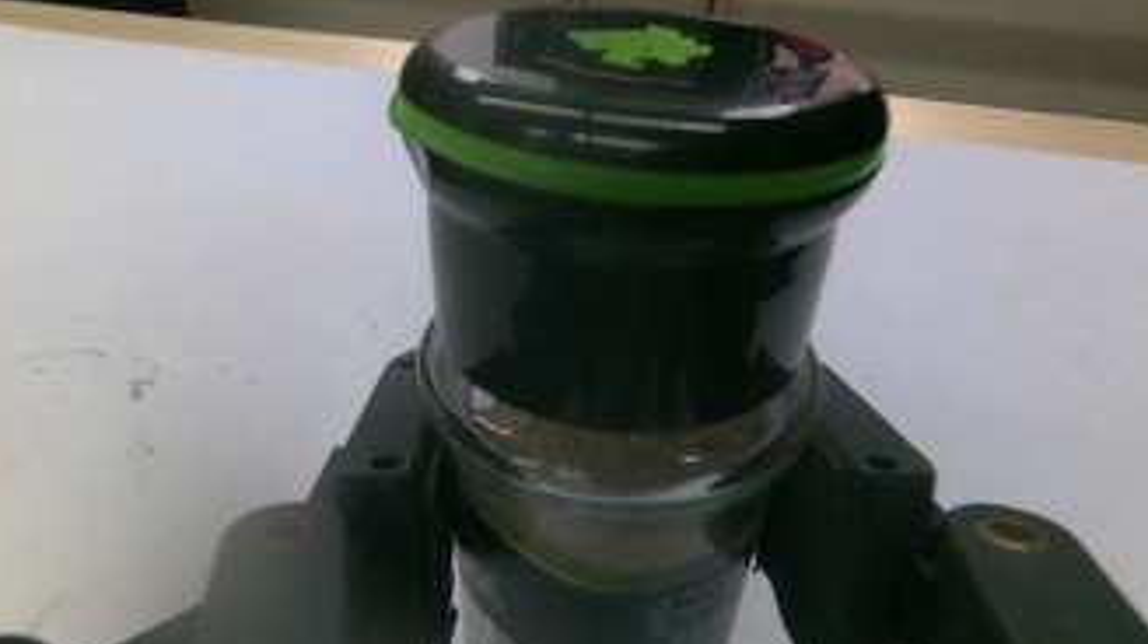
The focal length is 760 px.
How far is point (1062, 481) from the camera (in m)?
0.172
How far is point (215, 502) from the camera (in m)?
0.170
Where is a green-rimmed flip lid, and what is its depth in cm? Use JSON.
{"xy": [638, 106], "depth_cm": 4.7}
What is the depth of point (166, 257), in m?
0.248
